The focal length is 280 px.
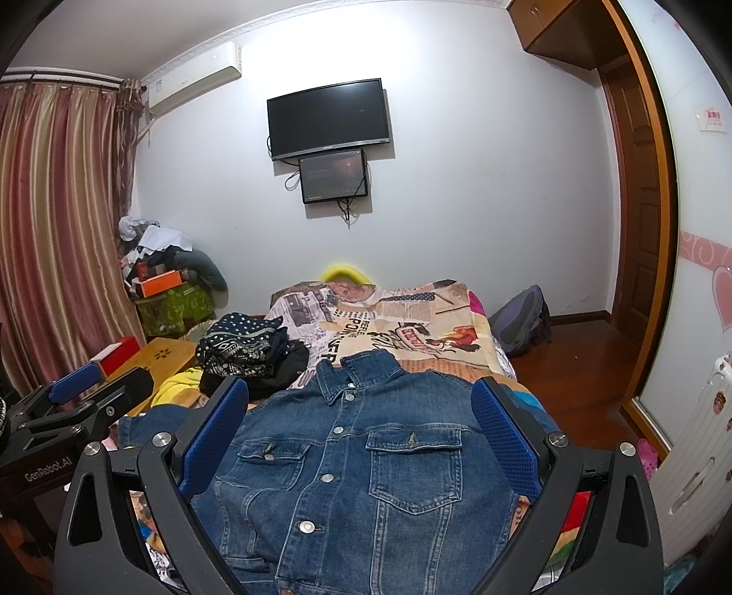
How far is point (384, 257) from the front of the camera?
1.74 meters

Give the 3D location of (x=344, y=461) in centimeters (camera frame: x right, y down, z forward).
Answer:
(-1.9, 22.4, 35.7)

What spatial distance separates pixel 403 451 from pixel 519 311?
1439 mm

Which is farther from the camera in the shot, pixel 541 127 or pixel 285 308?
pixel 541 127

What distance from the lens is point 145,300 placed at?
4.792ft

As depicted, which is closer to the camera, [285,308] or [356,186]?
[285,308]

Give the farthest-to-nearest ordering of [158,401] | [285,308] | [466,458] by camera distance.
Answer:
1. [285,308]
2. [158,401]
3. [466,458]

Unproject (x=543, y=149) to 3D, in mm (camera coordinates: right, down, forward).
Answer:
(1217, -1003, 1345)

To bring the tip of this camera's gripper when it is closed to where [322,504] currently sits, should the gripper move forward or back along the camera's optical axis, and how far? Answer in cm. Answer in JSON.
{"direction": "forward", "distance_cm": 13.4}

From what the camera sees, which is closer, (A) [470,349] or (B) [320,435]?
(B) [320,435]

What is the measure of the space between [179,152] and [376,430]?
225.4 centimetres

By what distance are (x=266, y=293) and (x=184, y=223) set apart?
852 millimetres

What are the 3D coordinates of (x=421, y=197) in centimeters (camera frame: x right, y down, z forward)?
(38.1, -63.3, 157.8)

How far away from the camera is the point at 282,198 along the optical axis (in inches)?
65.66

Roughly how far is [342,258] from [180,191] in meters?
1.36

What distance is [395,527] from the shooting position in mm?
228

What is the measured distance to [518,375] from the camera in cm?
132.1

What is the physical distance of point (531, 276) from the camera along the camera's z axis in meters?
1.66

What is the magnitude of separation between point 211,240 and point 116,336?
3.231 ft

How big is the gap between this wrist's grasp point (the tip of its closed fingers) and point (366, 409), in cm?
37.5

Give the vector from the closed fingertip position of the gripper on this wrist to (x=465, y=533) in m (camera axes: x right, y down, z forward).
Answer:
(0.114, 0.208, 0.079)

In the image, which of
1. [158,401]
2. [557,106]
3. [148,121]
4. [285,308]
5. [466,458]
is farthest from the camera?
[148,121]

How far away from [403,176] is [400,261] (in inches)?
20.70

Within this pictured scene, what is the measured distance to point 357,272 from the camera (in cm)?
178.5

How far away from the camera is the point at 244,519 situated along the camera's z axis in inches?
9.44

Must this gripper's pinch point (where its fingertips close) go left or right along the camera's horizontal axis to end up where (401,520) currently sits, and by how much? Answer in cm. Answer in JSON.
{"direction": "right", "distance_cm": 4.6}

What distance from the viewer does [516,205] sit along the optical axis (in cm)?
151.1
